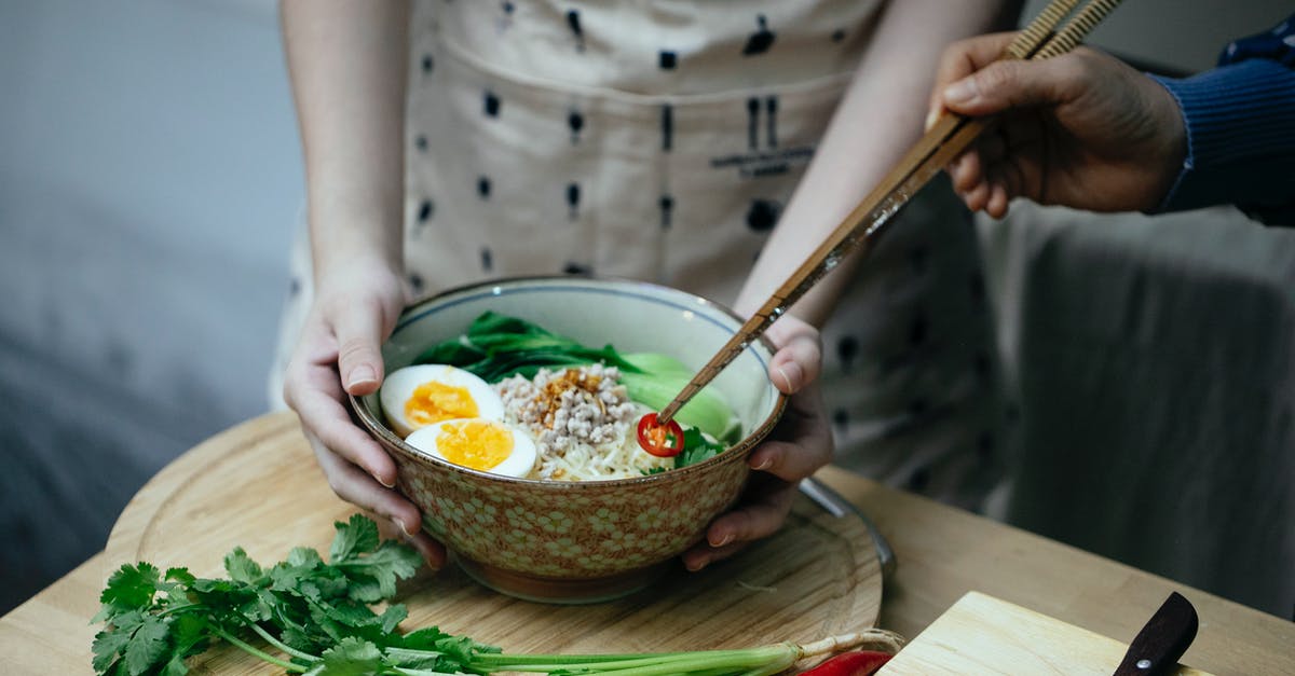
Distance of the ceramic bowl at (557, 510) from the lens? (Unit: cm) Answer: The ceramic bowl at (557, 510) sits about 67.1 cm away.
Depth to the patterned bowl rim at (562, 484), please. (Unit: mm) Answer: 660 mm.
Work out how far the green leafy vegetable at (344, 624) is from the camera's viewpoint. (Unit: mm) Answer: I'd say 686 mm.
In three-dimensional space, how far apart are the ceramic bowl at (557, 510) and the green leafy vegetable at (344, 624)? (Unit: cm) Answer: It's about 10.2 cm.
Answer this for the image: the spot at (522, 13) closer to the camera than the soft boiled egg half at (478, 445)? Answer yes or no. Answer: No.
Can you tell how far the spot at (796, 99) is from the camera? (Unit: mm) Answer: About 945 mm from the camera.
